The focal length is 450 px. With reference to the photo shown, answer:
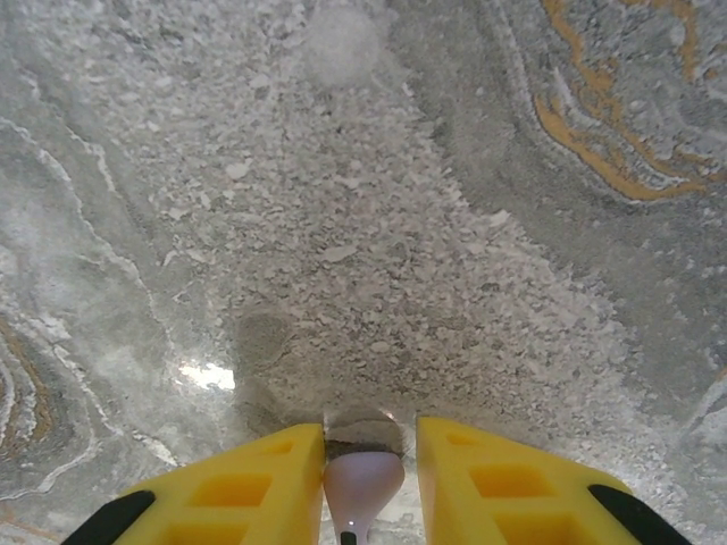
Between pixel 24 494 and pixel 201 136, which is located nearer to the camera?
pixel 201 136

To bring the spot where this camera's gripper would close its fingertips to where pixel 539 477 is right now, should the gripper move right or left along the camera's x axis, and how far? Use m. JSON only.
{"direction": "right", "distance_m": 0.026}

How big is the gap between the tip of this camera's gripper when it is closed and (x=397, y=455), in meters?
0.007

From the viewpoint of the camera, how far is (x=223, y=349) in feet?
0.285

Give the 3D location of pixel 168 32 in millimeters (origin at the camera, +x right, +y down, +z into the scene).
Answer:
(-31, -38, 70)

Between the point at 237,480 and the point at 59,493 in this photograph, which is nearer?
the point at 237,480

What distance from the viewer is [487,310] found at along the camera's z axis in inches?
3.33

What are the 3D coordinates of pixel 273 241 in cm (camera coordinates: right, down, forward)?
(-1.7, -0.6, 8.0)

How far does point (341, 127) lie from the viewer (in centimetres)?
7.5

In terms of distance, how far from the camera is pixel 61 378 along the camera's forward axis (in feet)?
0.291

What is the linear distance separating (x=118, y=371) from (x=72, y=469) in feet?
0.092

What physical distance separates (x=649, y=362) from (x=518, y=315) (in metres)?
0.029

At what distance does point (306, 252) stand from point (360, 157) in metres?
0.020

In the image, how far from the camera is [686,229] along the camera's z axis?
3.13 inches

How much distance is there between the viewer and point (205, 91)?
7.3cm

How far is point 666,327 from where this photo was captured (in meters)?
0.085

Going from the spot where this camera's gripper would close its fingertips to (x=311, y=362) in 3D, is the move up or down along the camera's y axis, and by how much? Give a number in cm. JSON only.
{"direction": "up", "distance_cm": 1.8}

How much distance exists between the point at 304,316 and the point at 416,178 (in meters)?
0.033

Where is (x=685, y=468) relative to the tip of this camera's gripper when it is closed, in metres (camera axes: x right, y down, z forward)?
(0.068, 0.007, 0.002)

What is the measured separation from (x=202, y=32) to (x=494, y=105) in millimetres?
49

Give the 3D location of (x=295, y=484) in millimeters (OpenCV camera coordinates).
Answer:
(-10, 32, 66)

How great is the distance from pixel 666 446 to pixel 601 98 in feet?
0.242

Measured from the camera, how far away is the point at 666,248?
0.081 m

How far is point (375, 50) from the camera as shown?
0.071 m

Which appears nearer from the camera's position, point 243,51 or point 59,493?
point 243,51
